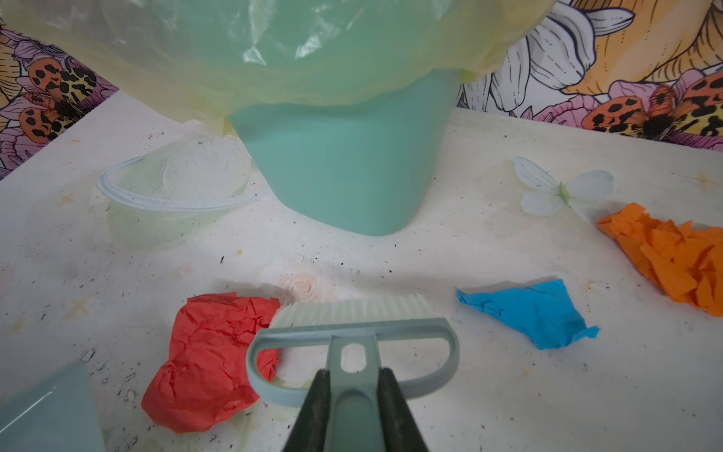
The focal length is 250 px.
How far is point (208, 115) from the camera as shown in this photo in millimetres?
147

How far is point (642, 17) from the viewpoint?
0.252 metres

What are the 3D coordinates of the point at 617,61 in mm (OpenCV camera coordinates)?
(293, -186, 283)

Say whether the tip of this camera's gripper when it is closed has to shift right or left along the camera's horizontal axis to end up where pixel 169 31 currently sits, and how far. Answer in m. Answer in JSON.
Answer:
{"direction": "left", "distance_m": 0.067}

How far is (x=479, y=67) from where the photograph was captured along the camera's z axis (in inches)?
5.40

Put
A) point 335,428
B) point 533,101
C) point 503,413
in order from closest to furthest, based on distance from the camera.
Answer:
point 335,428, point 503,413, point 533,101

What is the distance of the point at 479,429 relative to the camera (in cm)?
19.3

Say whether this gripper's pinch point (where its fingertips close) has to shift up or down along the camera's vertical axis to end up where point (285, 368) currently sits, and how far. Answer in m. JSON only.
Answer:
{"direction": "down", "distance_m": 0.060}

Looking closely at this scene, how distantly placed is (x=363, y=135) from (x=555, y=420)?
24.2 centimetres

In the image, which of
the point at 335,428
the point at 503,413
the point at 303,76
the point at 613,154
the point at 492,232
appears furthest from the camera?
the point at 613,154

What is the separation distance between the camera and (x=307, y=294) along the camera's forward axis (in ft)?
0.848

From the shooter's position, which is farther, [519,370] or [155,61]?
[519,370]

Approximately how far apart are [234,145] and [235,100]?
0.296m

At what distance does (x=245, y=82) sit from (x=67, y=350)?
333 mm

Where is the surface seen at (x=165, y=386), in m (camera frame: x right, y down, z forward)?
(-0.154, 0.112, 0.206)

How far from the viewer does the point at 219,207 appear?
1.067 ft

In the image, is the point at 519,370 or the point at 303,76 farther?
the point at 519,370

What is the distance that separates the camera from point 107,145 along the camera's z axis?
0.414 metres

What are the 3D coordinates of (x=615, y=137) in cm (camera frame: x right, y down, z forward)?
(32.7, -11.9, 31.7)

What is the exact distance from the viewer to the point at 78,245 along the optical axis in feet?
1.047

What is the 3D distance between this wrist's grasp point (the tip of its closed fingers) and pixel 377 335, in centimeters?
3.0

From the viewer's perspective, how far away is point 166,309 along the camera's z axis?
0.875 ft

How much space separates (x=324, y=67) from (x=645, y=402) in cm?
30.8

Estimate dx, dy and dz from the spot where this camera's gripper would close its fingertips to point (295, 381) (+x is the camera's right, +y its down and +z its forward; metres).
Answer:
(-0.052, 0.069, 0.132)

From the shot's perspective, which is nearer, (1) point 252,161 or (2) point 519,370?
(2) point 519,370

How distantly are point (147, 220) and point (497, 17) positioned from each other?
40.0cm

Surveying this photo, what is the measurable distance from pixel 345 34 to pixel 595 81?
1.237 ft
